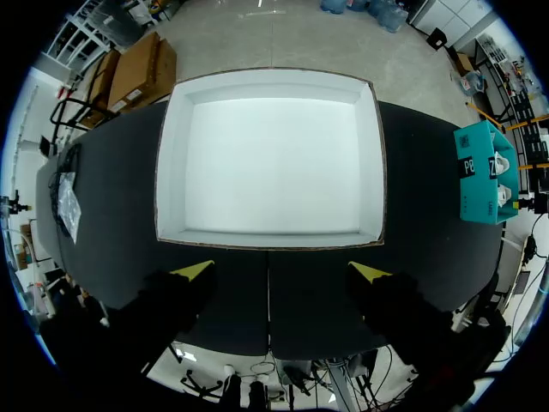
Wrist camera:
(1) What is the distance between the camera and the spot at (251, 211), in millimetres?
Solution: 352
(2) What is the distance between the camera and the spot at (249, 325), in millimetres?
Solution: 359
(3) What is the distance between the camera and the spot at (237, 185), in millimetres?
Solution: 352
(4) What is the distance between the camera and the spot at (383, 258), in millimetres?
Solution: 354
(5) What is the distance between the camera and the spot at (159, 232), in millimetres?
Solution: 253
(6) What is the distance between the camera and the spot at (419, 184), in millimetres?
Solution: 349
